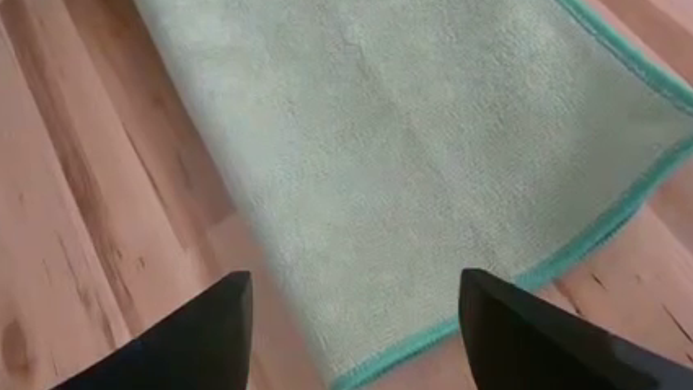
How far does the camera sit from the surface at x=423, y=332? 0.220m.
How far does the camera sit from the surface at x=628, y=98? 0.226m.
How far does the camera sit from the surface at x=165, y=141? 0.280m.
How far does the camera sit from the surface at x=233, y=304? 0.086m.
How far does the camera sit from the surface at x=180, y=372? 0.063m.
How far does the camera sit from the surface at x=659, y=152? 0.216m.
How far does the camera sit from the surface at x=95, y=294? 0.264m.
